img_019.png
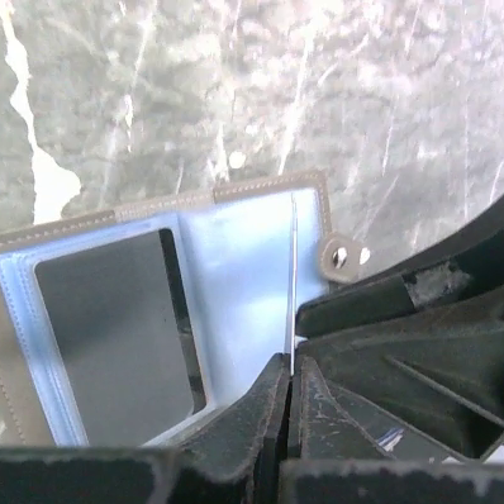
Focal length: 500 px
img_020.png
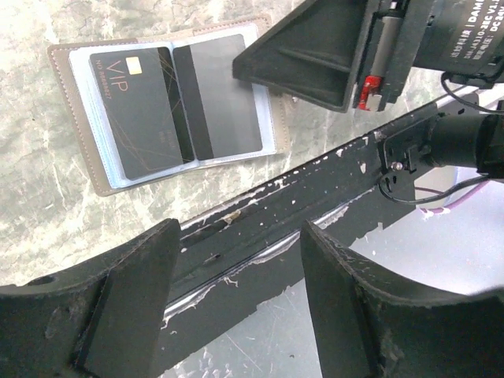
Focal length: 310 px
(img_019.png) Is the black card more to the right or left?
Left
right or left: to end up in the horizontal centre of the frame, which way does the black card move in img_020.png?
Right
